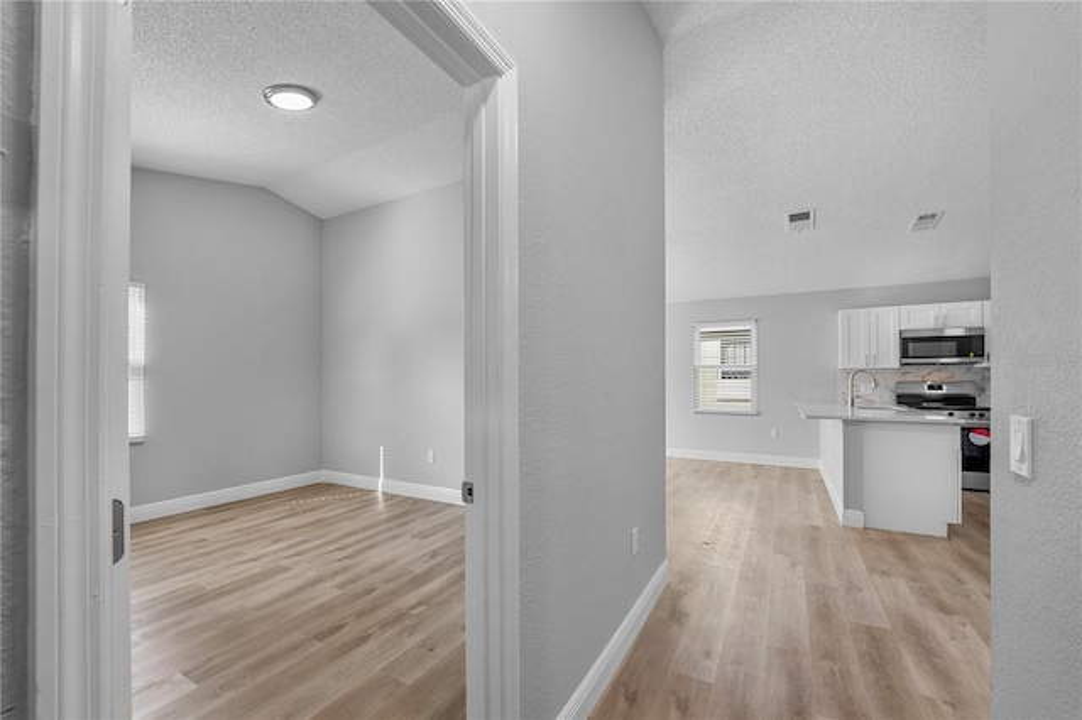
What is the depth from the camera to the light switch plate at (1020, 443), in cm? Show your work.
Edges: (1020, 415), (1021, 477)
Real size parallel to the image plane ≈ 11.0 cm
Size in pixels = √((1021 - 1020)² + (477 - 415)²) = 62 px
Focal length ≈ 510 px
Depth = focal length × real size / size in pixels = 510 × 11.0 / 62 = 90.5 cm
